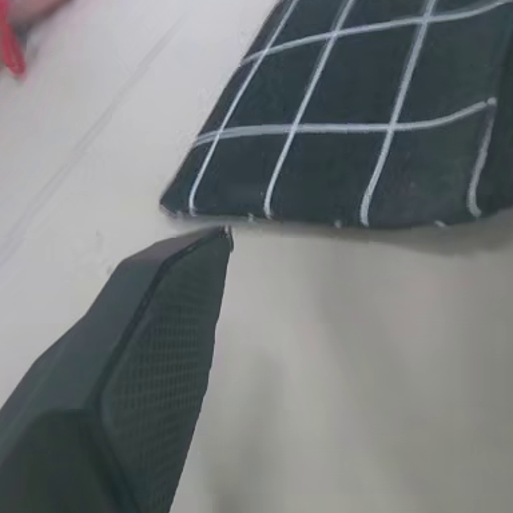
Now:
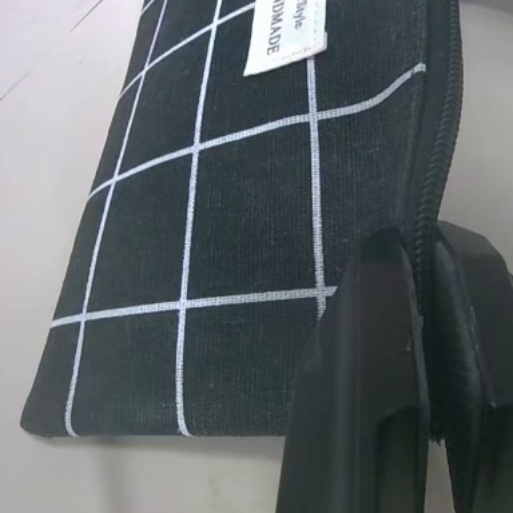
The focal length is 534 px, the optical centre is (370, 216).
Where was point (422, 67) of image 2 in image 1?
moved
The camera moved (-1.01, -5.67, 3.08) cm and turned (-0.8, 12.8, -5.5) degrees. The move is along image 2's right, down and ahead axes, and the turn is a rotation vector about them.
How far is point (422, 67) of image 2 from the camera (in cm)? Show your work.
Same point in image 1: it moved, so can't triangulate
Depth ≈ 10.9 cm
